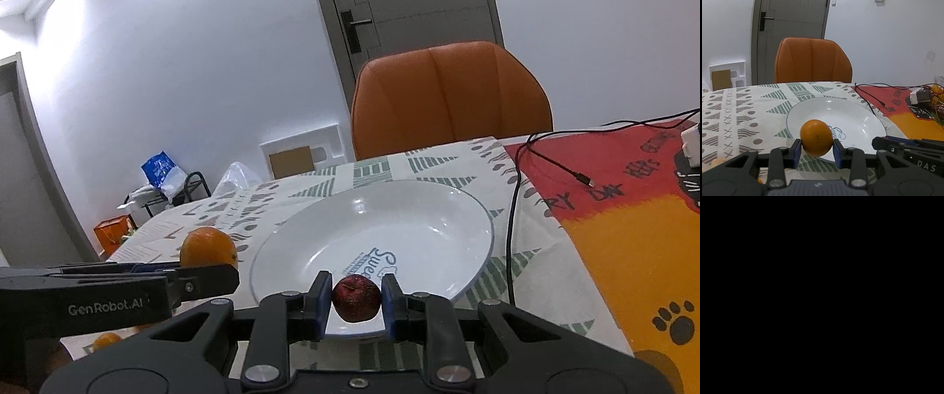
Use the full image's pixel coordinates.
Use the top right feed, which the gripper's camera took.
Does pixel (788, 43) lie beyond 0.9 m of the camera?
Answer:
No
Checking: how far is the orange chair at pixel (813, 60) from my camera right now? Roughly is fine.
Answer:
The camera is 0.79 m from the orange chair at pixel (813, 60).
How do the tablecloth at pixel (725, 118) and pixel (714, 72) compare, which is closer to the camera?
Answer:
the tablecloth at pixel (725, 118)
So how much further back is pixel (825, 21) than the white plate at pixel (849, 115), then? Roughly is fine.
Answer:
About 1.26 m.
How far away from the viewer does the grey door at pixel (791, 21) sit? Roughly is fine.
Answer:
1.43 m.
What is the distance between the camera and pixel (810, 10)? Roughly is fine.
Answer:
It's roughly 1.46 m from the lens.
